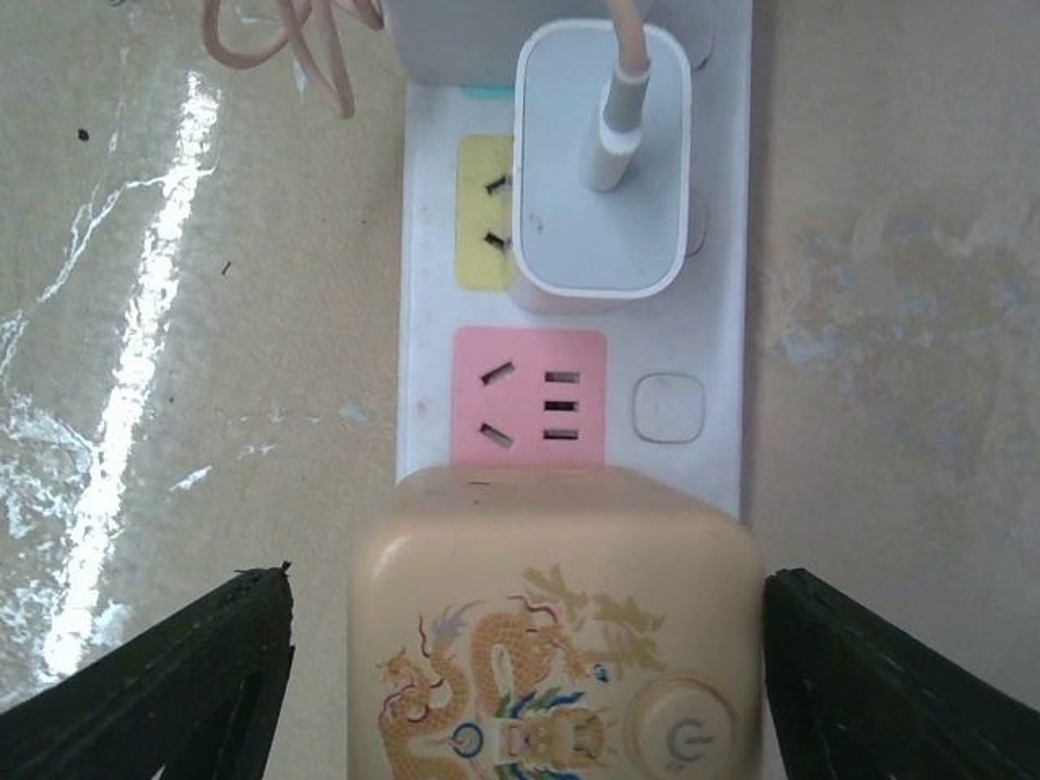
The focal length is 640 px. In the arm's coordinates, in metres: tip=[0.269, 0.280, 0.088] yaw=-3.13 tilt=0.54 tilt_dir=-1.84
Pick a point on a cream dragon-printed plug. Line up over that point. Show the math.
Cream dragon-printed plug: pixel (554, 624)
Going straight down, the gripper lands at: (524, 607)
Gap right in the image ≈ 0.002 m
Gap up in the image ≈ 0.001 m
Image right, in the arm's axes = (cos(yaw), sin(yaw)) = (cos(-3.13), sin(-3.13)) = (-1.000, -0.012)
Image up, in the arm's axes = (-sin(yaw), cos(yaw)) = (0.012, -1.000)
Move = gap right × image right + gap up × image up = 0.002 × (-1.000, -0.012) + 0.001 × (0.012, -1.000) = (-0.002, -0.001) m
Goal = tip + move = (0.269, 0.280) + (-0.002, -0.001) = (0.267, 0.279) m
Length of the move = √((-0.002)² + (-0.001)²) = 0.002 m
Lined up before moving (within 0.02 m)? 0.002 < 0.02, so yes
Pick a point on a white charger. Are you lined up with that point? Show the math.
White charger: pixel (582, 194)
Going straight down, the gripper lands at: (524, 607)
Gap right in the image ≈ 0.012 m
Gap up in the image ≈ 0.069 m
Image right, in the arm's axes = (cos(yaw), sin(yaw)) = (cos(-3.13), sin(-3.13)) = (-1.000, -0.012)
Image up, in the arm's axes = (-sin(yaw), cos(yaw)) = (0.012, -1.000)
Move = gap right × image right + gap up × image up = 0.012 × (-1.000, -0.012) + 0.069 × (0.012, -1.000) = (-0.011, -0.069) m
Goal = tip + move = (0.269, 0.280) + (-0.011, -0.069) = (0.258, 0.211) m
Length of the move = √((-0.011)² + (-0.069)²) = 0.070 m
Lined up (within 0.02 m)? 0.070 ≥ 0.02, so no
